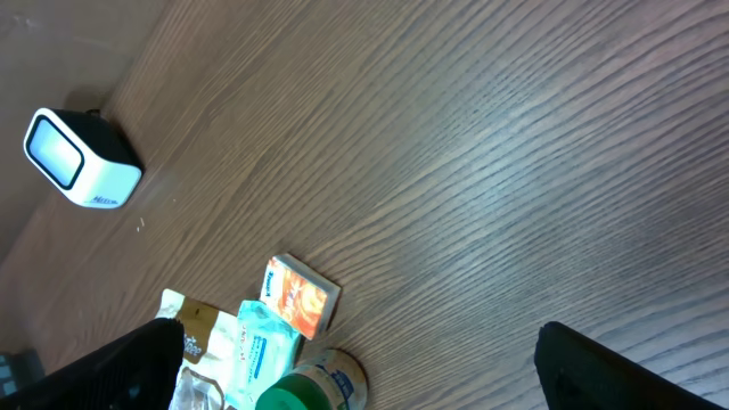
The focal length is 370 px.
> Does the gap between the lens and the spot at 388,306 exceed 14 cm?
Yes.
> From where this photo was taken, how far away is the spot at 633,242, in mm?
247
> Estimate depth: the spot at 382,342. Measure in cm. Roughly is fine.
34
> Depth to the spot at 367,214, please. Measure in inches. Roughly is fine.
14
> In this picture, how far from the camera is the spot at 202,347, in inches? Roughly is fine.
17
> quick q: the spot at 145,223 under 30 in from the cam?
Yes.
